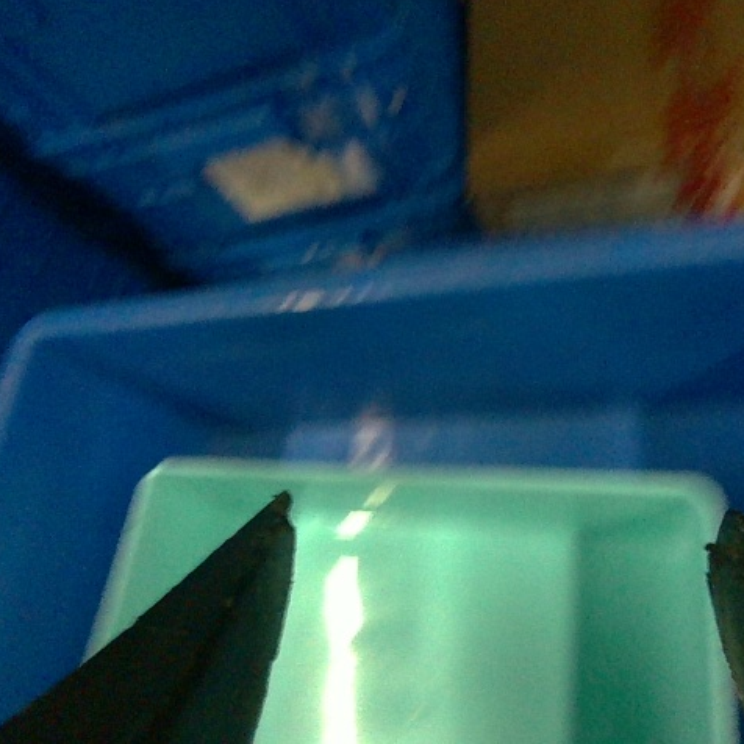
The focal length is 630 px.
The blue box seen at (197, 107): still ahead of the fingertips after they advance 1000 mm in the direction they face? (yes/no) No
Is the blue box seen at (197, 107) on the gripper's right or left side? left
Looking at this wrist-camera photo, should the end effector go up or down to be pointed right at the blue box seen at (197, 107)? up
